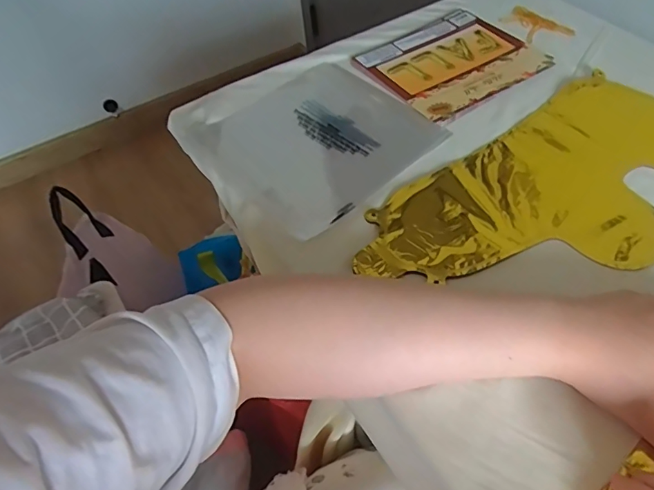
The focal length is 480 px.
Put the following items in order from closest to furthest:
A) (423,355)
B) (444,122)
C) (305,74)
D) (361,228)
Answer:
(423,355) → (361,228) → (444,122) → (305,74)

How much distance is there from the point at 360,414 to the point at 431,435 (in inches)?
2.73

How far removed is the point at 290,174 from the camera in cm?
48.2

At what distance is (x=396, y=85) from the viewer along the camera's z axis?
56.4 cm

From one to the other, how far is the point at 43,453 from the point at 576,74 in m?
0.62

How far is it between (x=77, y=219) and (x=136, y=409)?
36.62 inches

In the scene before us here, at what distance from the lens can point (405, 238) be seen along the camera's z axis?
424 mm

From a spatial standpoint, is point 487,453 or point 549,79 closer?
point 487,453

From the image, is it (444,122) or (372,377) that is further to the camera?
(444,122)

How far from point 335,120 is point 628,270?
0.33 metres

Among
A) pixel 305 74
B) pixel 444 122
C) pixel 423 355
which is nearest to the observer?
pixel 423 355

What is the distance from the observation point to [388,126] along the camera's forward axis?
0.52 metres

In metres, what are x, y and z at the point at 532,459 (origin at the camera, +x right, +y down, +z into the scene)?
(0.136, 0.142, 0.305)

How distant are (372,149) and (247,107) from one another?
0.16 m

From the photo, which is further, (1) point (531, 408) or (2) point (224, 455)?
(2) point (224, 455)

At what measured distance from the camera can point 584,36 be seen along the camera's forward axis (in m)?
0.61

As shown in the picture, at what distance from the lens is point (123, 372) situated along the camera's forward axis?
10.77 inches

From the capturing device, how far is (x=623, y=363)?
293mm

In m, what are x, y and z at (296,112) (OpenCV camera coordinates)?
(-0.034, -0.154, 0.559)

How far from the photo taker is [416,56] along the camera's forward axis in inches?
23.71

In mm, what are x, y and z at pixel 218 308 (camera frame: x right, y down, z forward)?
(-73, 43, 335)

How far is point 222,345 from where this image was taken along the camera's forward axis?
1.027 ft

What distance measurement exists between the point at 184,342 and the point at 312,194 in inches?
8.17
